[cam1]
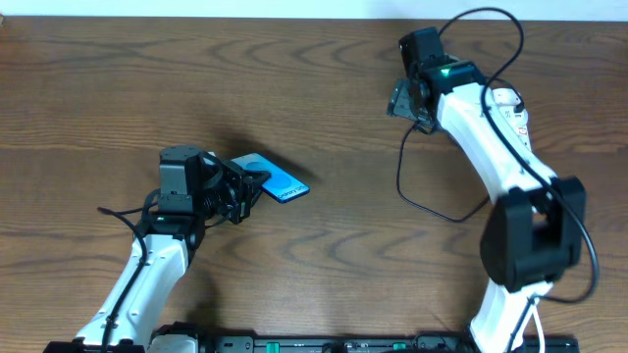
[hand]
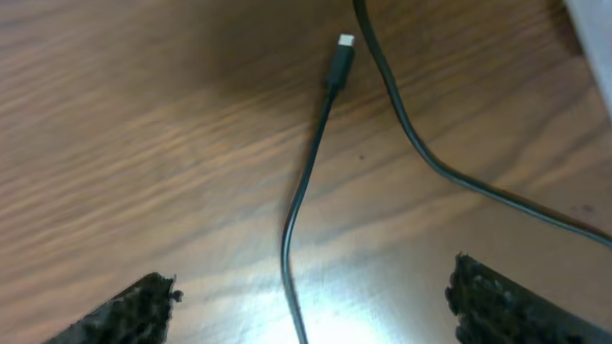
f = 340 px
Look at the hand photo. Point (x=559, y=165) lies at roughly 210 millimetres from the camera.
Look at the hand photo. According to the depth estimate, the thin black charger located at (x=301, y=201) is 208 millimetres from the camera.
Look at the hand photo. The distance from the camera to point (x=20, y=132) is 204 millimetres.
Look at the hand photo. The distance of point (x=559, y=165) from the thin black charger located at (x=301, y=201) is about 160 millimetres.
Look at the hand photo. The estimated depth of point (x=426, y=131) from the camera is 208 millimetres.
